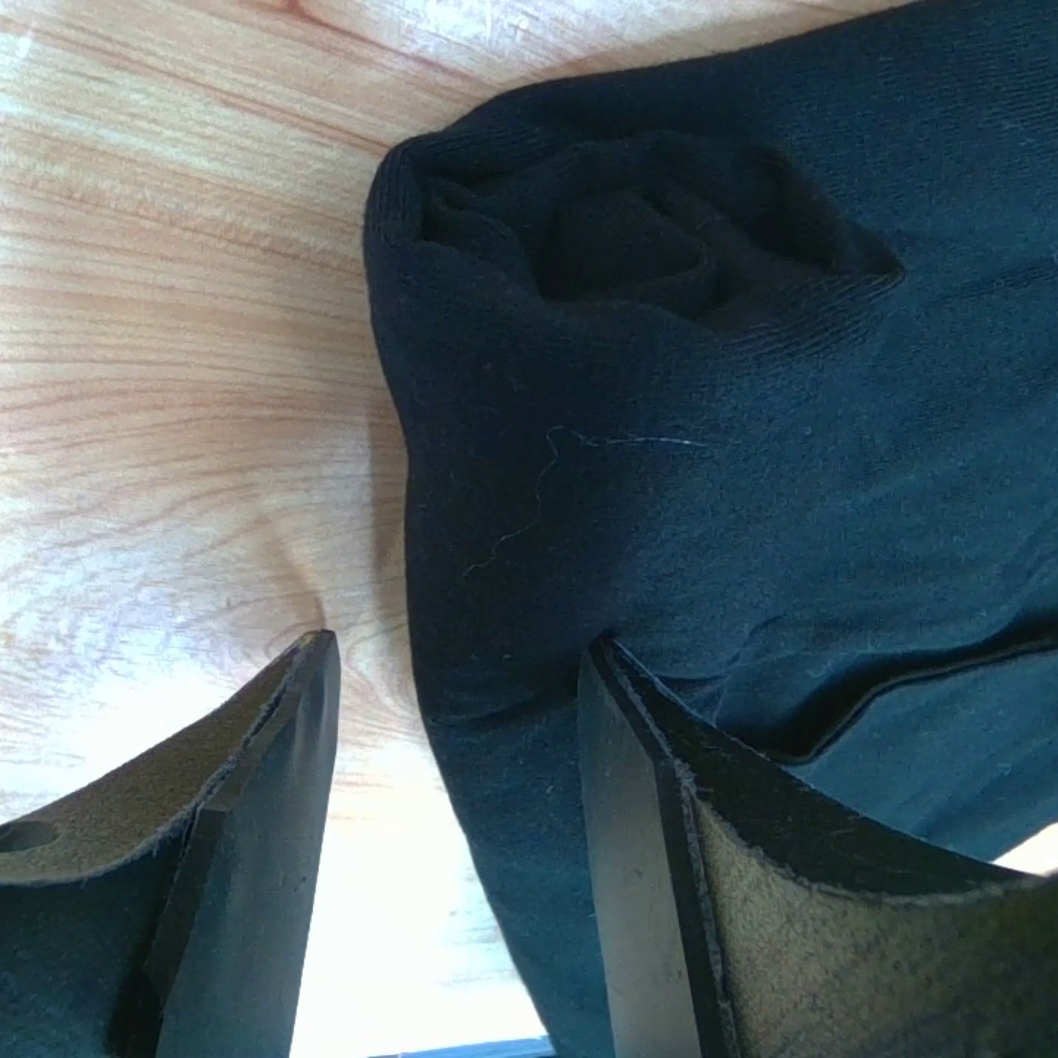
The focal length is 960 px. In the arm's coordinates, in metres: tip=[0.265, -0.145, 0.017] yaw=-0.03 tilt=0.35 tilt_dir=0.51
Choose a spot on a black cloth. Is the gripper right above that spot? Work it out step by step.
Black cloth: at (882, 306)
Spot straight below the gripper: (456, 659)
Gap right in the picture ≈ 0.053 m
Gap up in the picture ≈ 0.057 m
Picture right, in the arm's axes = (cos(yaw), sin(yaw)) = (cos(-0.03), sin(-0.03)) = (1.000, -0.030)
Picture up, in the arm's axes = (-sin(yaw), cos(yaw)) = (0.030, 1.000)
Move = gap right × picture right + gap up × picture up = 0.053 × (1.000, -0.030) + 0.057 × (0.030, 1.000) = (0.055, 0.055) m
Goal = tip + move = (0.265, -0.145) + (0.055, 0.055) = (0.320, -0.090) m
Length of the move = √(0.055² + 0.055²) = 0.078 m
Lined up (within 0.02 m)? 0.078 ≥ 0.02, so no
